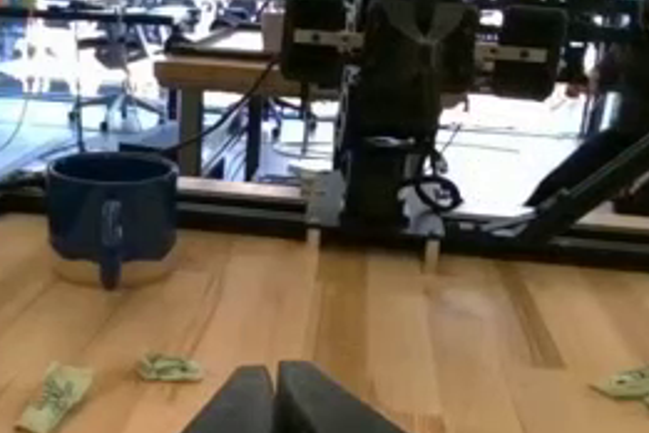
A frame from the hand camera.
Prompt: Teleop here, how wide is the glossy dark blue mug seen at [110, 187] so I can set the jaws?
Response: 97 millimeters.

